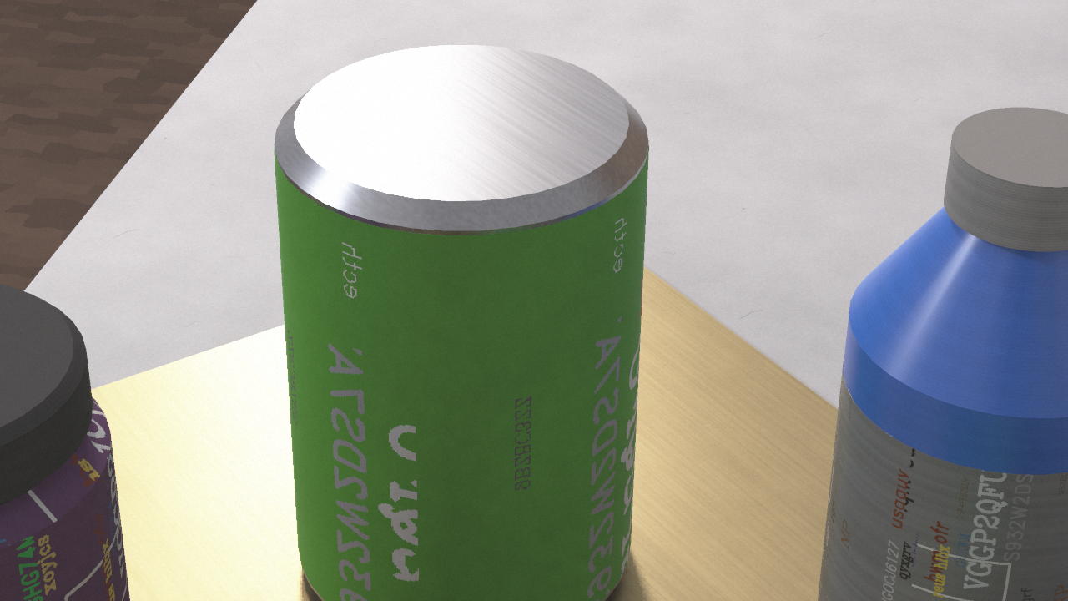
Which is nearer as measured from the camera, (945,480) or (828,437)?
(945,480)

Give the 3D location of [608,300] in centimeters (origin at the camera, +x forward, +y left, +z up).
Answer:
(41.9, -1.5, 0.0)

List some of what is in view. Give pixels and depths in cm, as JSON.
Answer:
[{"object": "can", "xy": [462, 325], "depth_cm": 40.5}]

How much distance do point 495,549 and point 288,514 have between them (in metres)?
0.076

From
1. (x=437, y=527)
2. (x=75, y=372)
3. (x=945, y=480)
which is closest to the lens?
(x=75, y=372)

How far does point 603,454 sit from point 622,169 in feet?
0.208

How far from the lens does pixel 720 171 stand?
63.8cm

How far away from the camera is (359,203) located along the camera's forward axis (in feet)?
1.309

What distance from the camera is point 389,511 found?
433 mm

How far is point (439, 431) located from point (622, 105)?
0.075 meters

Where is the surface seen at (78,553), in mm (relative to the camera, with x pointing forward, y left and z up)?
(369, 78, -43)

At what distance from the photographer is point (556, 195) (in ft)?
1.312

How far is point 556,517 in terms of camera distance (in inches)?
17.22

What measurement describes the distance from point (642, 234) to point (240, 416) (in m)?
0.142

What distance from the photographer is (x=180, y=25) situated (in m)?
2.426

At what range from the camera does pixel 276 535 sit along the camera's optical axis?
48.7 cm

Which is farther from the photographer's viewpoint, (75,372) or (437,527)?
(437,527)

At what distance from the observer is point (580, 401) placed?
0.426 metres
